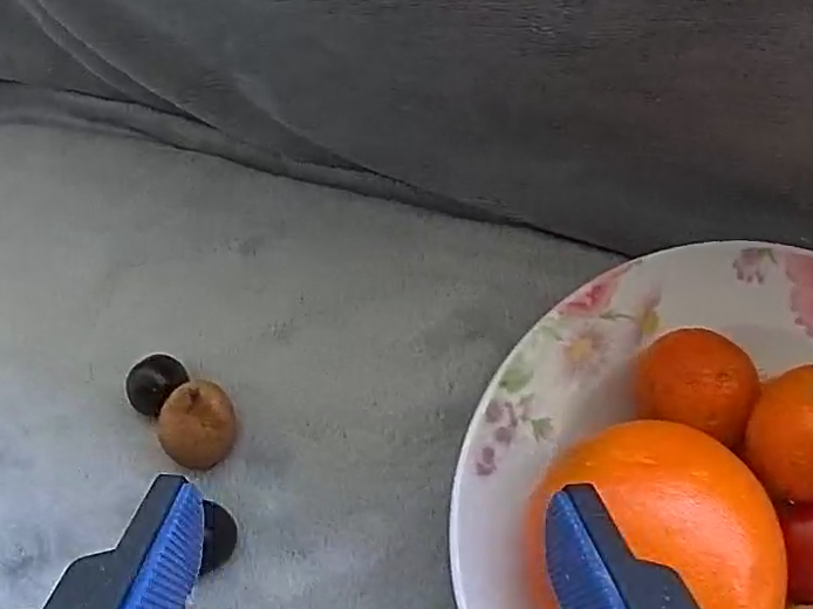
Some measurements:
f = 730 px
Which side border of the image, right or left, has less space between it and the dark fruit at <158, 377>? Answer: left
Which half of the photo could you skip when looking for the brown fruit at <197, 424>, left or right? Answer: right
